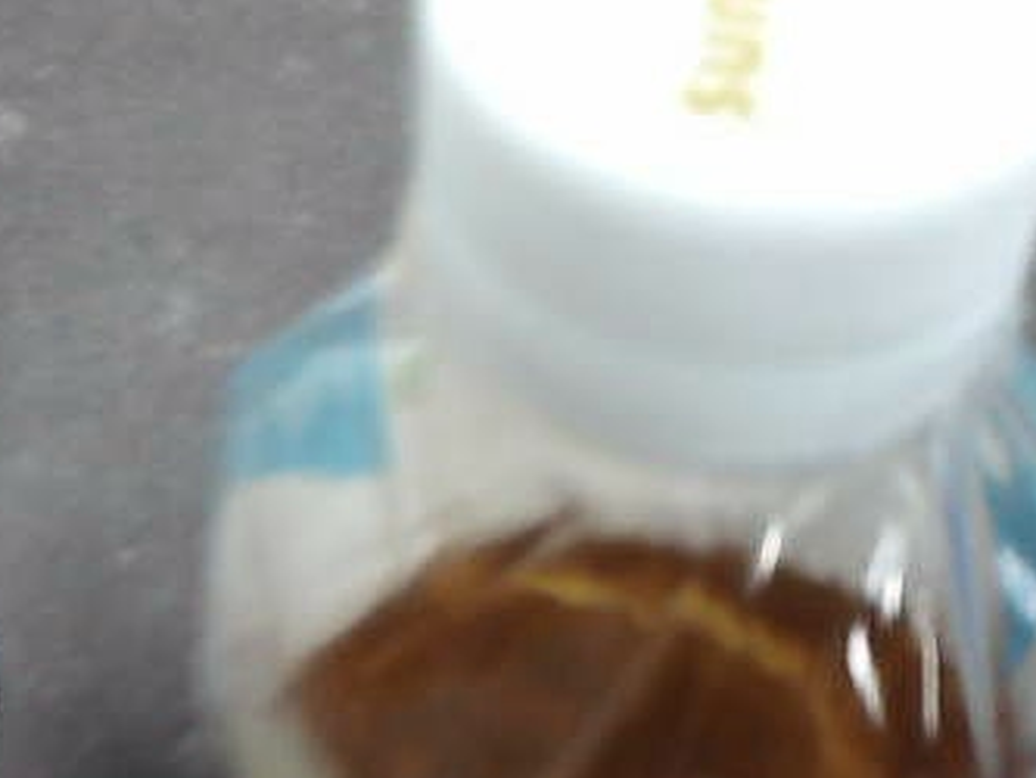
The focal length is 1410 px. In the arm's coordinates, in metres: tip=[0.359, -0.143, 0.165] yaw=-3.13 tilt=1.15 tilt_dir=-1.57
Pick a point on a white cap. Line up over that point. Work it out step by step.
White cap: at (751, 35)
Spot straight below the gripper: (536, 656)
Gap right in the picture: about 0.020 m
Gap up in the picture: about 0.045 m
Picture right, in the arm's axes = (cos(yaw), sin(yaw)) = (cos(-3.13), sin(-3.13)) = (-1.000, -0.012)
Picture up, in the arm's axes = (-sin(yaw), cos(yaw)) = (0.012, -1.000)
Move = gap right * picture right + gap up * picture up = 0.020 * (-1.000, -0.012) + 0.045 * (0.012, -1.000) = (-0.019, -0.045) m
New position = tip + move = (0.359, -0.143) + (-0.019, -0.045) = (0.340, -0.188) m
Distance to move = sqrt((-0.019)^2 + (-0.045)^2) = 0.049 m
Already lined up (within 0.02 m)? 0.049 >= 0.02, so no
